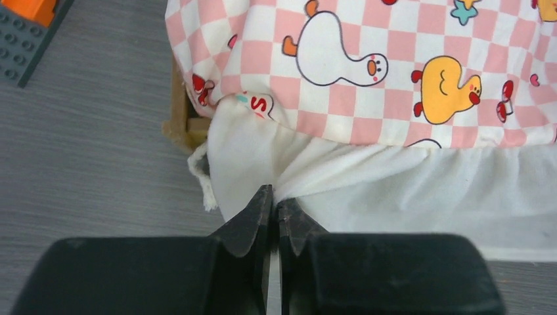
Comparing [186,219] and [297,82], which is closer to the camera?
[297,82]

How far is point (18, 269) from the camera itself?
26.2 cm

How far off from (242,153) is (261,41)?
6.1 cm

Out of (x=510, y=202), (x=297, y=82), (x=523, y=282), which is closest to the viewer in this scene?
(x=297, y=82)

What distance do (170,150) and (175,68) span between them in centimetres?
11.8

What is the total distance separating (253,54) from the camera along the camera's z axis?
0.150 m

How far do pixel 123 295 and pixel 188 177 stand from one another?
0.902ft

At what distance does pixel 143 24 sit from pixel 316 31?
23.6 centimetres

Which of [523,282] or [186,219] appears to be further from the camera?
[523,282]

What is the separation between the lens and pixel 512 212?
18.0 cm

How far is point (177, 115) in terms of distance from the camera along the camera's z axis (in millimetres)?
194

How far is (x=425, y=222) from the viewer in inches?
6.77

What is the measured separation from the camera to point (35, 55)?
276mm

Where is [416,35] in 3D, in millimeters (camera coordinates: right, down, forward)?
(78, -70, 159)

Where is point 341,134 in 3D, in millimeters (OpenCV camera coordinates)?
(34, -14, 154)

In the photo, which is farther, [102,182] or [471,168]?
[102,182]

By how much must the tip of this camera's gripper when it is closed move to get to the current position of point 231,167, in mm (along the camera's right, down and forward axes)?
(-24, -14, 9)

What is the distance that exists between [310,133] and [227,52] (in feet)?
0.216

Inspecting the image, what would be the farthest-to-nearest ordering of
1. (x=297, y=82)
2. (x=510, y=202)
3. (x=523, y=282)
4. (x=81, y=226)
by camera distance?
(x=523, y=282) → (x=81, y=226) → (x=510, y=202) → (x=297, y=82)

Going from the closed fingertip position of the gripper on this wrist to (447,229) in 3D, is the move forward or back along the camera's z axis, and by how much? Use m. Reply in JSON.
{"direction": "forward", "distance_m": 0.027}

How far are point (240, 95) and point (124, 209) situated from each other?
20.0 cm

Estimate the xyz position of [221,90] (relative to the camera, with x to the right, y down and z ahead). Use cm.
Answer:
(-3.2, -3.9, 15.9)

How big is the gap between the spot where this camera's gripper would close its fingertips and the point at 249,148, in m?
0.028

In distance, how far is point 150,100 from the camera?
0.971 feet

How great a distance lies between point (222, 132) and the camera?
15.9 cm

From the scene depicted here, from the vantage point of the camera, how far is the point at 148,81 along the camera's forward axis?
29.7 cm

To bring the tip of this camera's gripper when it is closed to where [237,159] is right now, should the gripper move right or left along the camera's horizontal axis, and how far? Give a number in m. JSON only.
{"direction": "left", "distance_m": 0.020}
